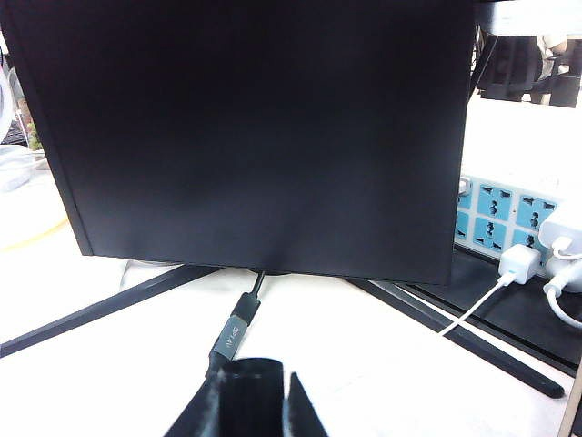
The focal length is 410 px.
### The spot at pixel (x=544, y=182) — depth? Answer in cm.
39.7 cm

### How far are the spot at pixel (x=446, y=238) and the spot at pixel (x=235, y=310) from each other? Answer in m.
0.192 m

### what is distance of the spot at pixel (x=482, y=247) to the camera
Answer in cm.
45.8 cm

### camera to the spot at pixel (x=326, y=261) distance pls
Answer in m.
0.359 m

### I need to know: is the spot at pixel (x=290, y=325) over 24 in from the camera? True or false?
false

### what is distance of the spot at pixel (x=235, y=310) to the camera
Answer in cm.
37.2 cm

